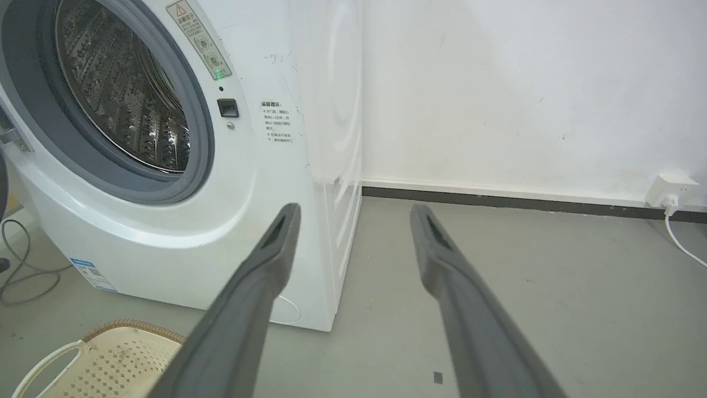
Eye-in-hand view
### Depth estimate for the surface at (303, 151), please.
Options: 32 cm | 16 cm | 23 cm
32 cm

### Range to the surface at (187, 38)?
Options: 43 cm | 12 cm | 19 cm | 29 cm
29 cm

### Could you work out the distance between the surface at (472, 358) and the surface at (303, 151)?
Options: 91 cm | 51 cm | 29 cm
29 cm

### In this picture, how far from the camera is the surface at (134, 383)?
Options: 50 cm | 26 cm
50 cm

